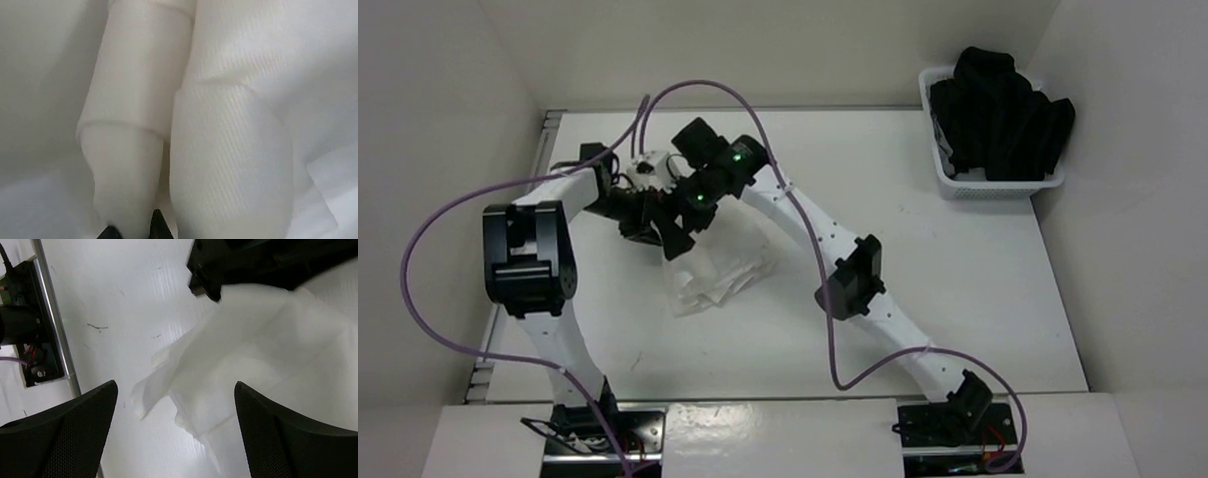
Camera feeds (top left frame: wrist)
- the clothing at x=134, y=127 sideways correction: 0.1 cm left
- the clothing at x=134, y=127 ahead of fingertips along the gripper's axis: 1.3 cm
